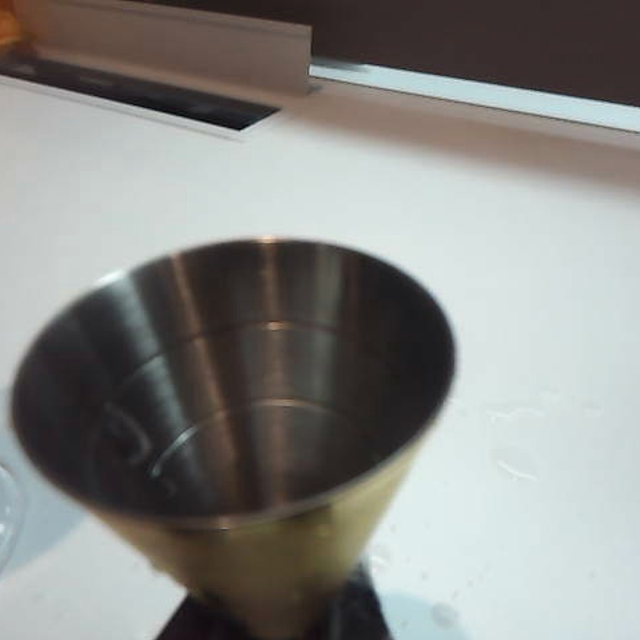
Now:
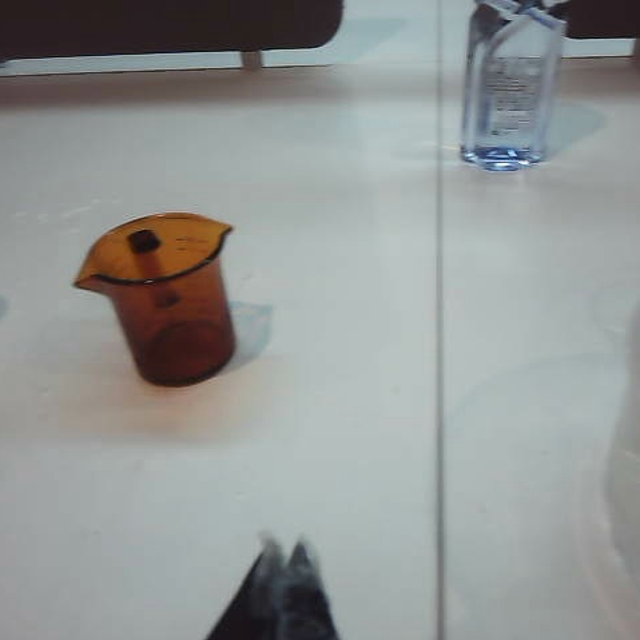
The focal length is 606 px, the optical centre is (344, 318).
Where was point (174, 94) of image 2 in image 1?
[625, 173]
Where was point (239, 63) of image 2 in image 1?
out of view
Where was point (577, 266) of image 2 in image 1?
out of view
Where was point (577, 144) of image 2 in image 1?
out of view
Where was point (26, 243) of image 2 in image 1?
[429, 477]
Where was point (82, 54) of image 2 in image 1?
[487, 80]
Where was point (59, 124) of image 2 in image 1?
[450, 188]
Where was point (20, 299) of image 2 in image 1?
out of view
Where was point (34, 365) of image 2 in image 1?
out of view
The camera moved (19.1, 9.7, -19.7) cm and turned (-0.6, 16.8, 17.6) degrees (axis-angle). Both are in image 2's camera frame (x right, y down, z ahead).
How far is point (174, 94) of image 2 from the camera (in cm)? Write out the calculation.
Same point in image 1: (625, 173)
Lens distortion: small
Corrected for the turn = (625, 173) rotated by (0.6, -16.8, -17.6) degrees = (381, 131)
Shift in x = 381 - 174 = 207 px
Pixels from centre = 381 - 344 = 37 px
Depth = (focal length * move right - pixels from centre * move ahead) / shift = (606 * 19.1 - 37 * (-19.7)) / 207 = (11574.6 - (-728.9)) / 207 = 12303.5 / 207 = 59.4 cm
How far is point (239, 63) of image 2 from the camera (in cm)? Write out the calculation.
Same point in image 1: out of view, so can't triangulate
Estimated depth ~ 65.7 cm
